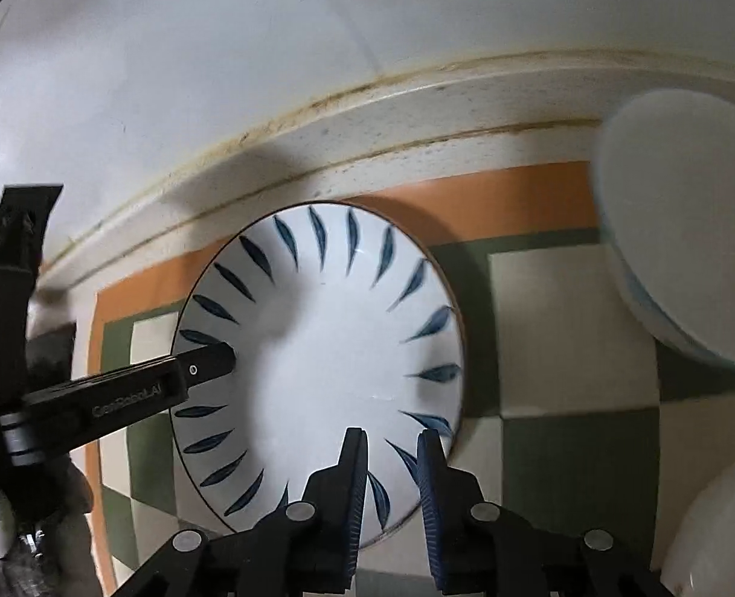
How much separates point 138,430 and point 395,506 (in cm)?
23.8

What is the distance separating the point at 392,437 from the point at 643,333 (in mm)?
132

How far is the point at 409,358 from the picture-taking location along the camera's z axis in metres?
0.17

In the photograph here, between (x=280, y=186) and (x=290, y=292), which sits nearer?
(x=290, y=292)

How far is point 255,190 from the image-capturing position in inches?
10.12

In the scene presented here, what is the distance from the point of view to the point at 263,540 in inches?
2.51

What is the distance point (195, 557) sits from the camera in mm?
57

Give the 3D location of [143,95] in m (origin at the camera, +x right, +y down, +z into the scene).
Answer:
(-0.136, -0.127, 0.171)

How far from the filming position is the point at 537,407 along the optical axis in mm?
150

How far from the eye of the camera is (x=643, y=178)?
10.5 cm

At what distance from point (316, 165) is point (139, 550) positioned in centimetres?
35.6

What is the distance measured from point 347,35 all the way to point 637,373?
212 millimetres

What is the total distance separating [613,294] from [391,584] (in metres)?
0.18

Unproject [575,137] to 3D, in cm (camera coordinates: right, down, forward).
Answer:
(11.6, -9.7, 17.6)

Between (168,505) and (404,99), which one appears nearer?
(404,99)

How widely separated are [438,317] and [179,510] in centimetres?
23.7

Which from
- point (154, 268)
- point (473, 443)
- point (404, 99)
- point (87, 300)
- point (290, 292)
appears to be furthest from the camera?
point (87, 300)

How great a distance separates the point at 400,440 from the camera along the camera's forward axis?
0.544 ft

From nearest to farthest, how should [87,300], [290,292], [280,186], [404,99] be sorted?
[404,99] < [290,292] < [280,186] < [87,300]

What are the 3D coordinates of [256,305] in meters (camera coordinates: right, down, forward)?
(-0.068, 0.003, 0.224)

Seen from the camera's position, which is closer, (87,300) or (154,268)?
(154,268)

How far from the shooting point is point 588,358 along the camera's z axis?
0.15m

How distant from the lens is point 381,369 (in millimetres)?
182
